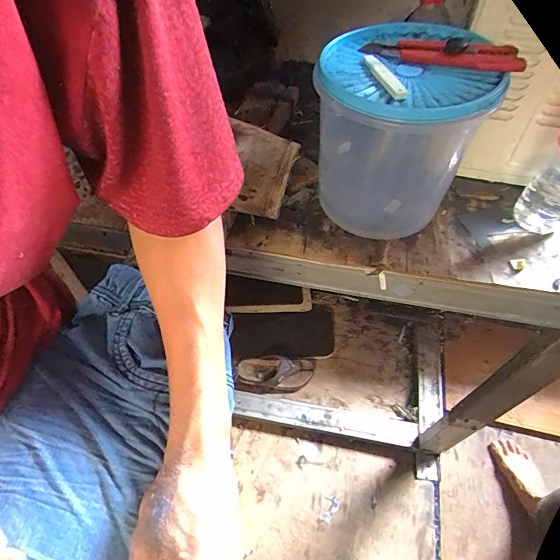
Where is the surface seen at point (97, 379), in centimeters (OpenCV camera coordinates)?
(-16.8, 9.1, 35.4)

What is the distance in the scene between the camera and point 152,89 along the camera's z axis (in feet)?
0.737

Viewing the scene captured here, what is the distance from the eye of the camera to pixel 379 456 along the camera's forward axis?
1137 millimetres

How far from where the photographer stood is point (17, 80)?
178 millimetres

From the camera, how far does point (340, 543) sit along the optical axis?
103.1 cm

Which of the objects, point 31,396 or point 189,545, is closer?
point 189,545

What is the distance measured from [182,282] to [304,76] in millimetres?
770

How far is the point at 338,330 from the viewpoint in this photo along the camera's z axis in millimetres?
1354

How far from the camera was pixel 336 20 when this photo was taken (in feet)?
2.529

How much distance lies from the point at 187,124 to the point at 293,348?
3.691 ft

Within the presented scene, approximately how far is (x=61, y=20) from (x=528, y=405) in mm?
1436

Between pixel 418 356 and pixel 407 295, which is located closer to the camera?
pixel 407 295

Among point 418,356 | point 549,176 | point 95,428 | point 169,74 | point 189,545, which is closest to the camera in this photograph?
point 169,74

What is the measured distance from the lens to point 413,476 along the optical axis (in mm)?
1110

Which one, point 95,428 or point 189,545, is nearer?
point 189,545

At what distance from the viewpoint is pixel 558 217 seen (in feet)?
1.673

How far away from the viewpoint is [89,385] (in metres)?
0.351

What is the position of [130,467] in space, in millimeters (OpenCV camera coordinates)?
(-124, 156, 321)

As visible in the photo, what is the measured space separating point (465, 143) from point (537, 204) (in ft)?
0.443

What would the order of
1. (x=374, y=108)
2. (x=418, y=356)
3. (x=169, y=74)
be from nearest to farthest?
1. (x=169, y=74)
2. (x=374, y=108)
3. (x=418, y=356)

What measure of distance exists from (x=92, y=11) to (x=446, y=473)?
1283 mm

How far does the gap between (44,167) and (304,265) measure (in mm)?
359

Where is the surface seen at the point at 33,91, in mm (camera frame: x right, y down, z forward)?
(-121, -92, 189)
